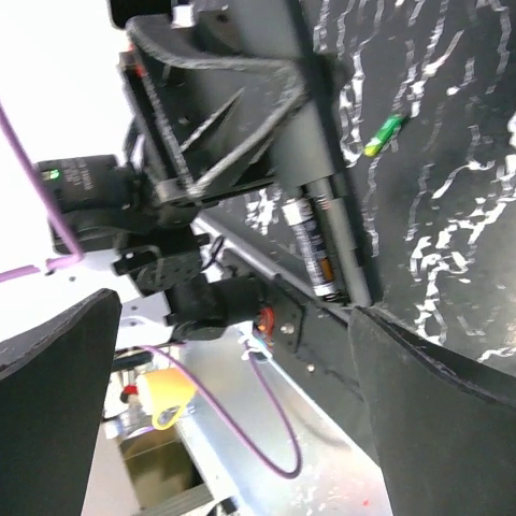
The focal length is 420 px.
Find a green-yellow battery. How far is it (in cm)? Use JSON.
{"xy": [395, 120], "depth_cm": 34.6}
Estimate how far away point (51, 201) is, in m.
0.252
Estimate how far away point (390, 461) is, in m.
0.111
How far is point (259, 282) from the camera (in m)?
0.566
